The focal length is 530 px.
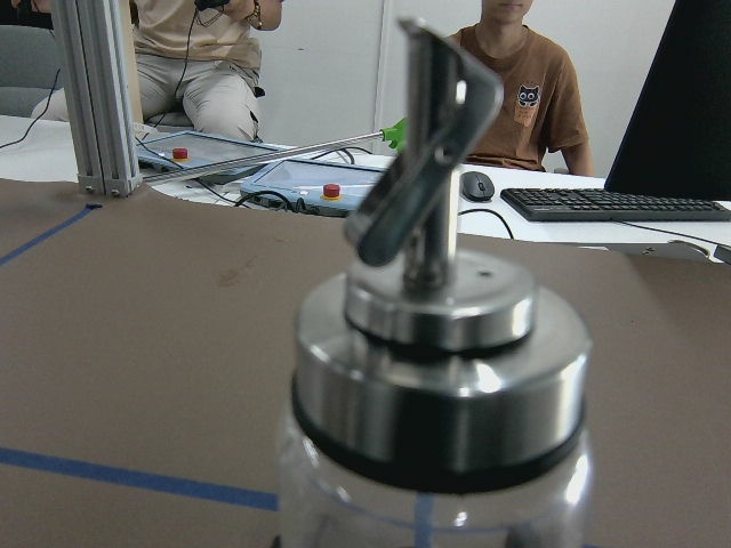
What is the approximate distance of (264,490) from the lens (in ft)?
0.934

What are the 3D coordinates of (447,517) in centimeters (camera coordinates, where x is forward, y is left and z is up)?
(17.4, -2.6, -8.1)

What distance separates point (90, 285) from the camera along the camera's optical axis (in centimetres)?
45.9

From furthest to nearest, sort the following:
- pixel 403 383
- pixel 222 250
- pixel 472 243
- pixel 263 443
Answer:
pixel 472 243 > pixel 222 250 > pixel 263 443 > pixel 403 383

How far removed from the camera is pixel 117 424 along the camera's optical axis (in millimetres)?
319

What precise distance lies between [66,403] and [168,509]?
0.372 ft

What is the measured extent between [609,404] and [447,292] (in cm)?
24.1

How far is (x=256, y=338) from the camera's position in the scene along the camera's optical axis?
0.408 metres

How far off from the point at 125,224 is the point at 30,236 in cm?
9.0

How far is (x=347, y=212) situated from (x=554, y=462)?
2.415 ft

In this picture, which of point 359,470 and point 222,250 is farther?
point 222,250

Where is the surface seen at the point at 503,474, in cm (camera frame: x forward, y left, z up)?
(17.6, -4.5, -6.7)

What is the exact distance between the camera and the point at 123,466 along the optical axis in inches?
11.48

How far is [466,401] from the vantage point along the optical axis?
166mm

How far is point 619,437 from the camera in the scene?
340 millimetres

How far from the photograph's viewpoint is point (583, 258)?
1.919 ft

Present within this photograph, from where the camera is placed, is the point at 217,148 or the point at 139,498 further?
the point at 217,148

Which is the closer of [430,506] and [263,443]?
[430,506]

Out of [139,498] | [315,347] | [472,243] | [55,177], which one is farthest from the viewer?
[55,177]

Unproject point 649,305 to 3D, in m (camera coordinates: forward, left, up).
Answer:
(0.500, -0.268, -0.031)

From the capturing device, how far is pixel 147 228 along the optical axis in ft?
1.876

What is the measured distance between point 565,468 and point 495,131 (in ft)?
5.039

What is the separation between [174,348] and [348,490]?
0.819ft
